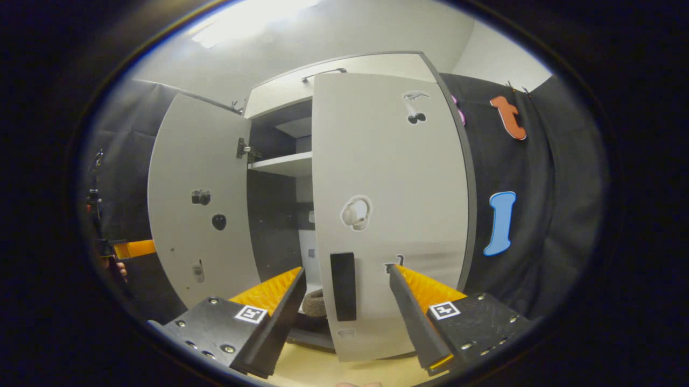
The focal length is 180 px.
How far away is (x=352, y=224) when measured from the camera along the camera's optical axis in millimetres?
230

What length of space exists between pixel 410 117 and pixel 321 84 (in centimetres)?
15.8

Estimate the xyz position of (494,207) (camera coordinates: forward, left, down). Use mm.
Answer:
(527, -608, 48)

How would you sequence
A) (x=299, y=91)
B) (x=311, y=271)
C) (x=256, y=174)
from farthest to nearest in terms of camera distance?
(x=311, y=271) → (x=256, y=174) → (x=299, y=91)

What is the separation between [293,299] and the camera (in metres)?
0.104

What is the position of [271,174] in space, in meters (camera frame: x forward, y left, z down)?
(0.538, 0.248, -0.087)

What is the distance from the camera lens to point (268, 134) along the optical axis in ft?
1.659

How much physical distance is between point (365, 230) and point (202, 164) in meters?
0.369

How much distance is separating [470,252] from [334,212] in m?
0.254

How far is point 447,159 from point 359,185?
0.155m

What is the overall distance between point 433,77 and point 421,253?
0.419m

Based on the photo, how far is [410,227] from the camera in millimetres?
236

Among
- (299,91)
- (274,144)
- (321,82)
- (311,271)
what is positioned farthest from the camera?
(311,271)

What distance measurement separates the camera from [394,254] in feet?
0.766

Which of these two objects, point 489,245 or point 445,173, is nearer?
point 445,173

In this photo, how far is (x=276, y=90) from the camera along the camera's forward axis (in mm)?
390

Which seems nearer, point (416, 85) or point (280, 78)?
point (416, 85)

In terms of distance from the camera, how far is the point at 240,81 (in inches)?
48.54

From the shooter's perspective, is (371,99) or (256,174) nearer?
(371,99)

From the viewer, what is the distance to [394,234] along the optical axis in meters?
0.234

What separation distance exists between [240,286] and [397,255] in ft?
1.301

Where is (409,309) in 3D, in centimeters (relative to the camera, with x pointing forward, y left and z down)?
(8.7, -4.1, 8.3)

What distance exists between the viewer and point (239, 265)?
0.354m
